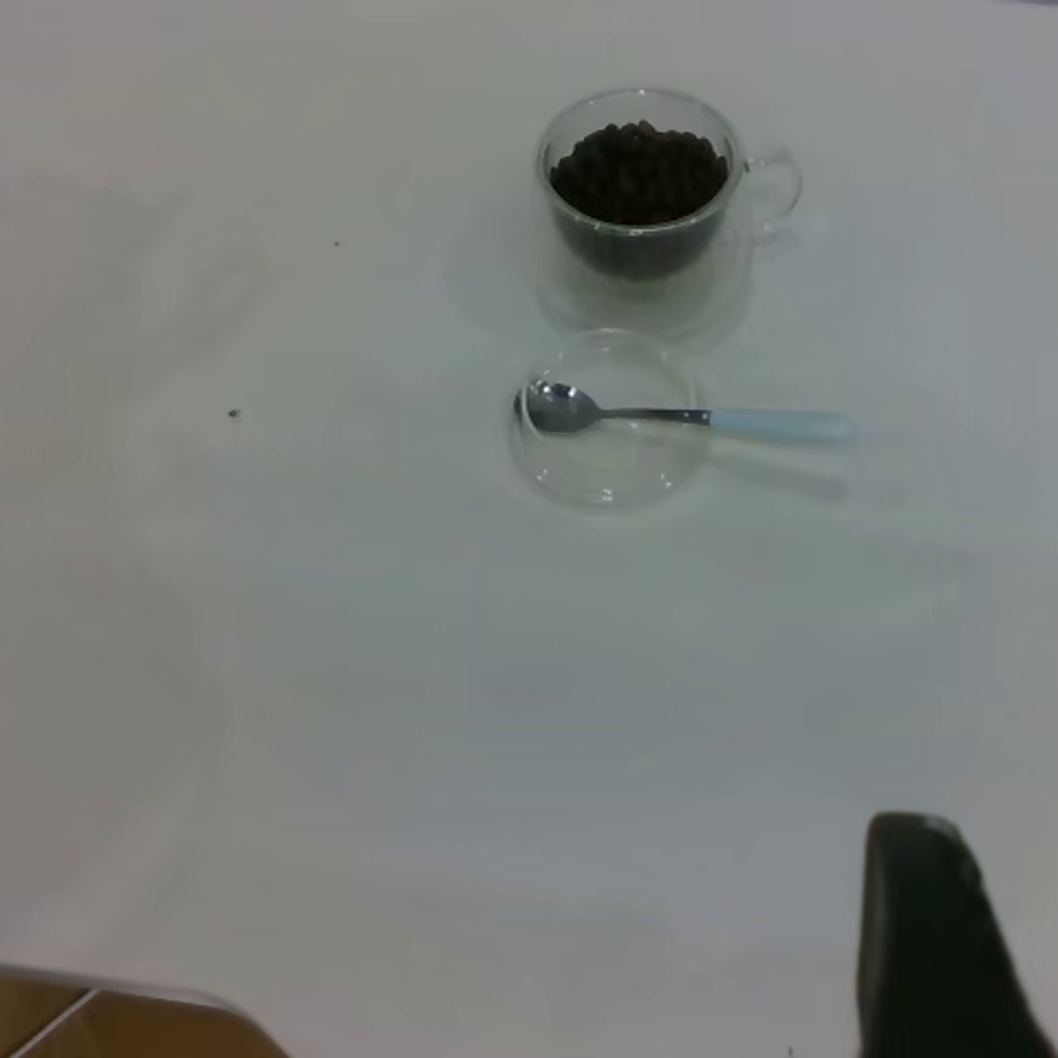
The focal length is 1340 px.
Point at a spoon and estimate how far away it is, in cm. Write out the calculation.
Pixel: (558, 408)
Edges: (514, 403), (844, 440)
Size in pixels = sqrt((844 - 514)^2 + (440 - 403)^2) = 332 px
Real size: about 14.0 cm
Distance = focal length * real size / size in pixels = 1340 * 14.0 / 332 = 56.5 cm
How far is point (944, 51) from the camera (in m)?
0.68
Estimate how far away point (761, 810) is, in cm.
47.7
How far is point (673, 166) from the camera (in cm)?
56.2
